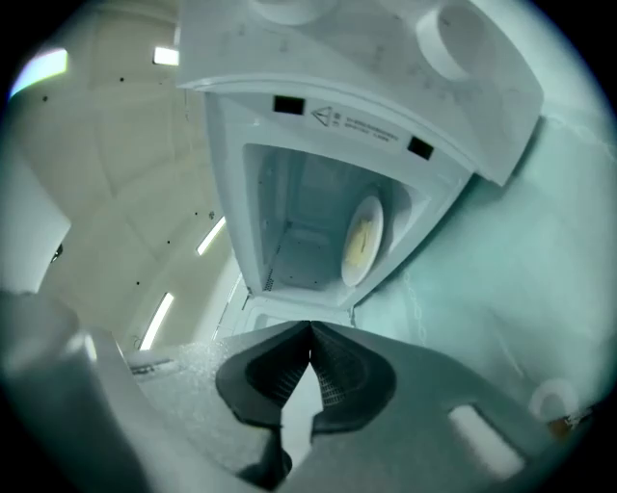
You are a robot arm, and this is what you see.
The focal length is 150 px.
Looking through the camera, the surface at (438, 290) is about 0.13 m away.
The z-distance from the camera to the surface at (236, 150) is 0.09 m.
In this image, the depth of the surface at (206, 308) is roughly 2.77 m.
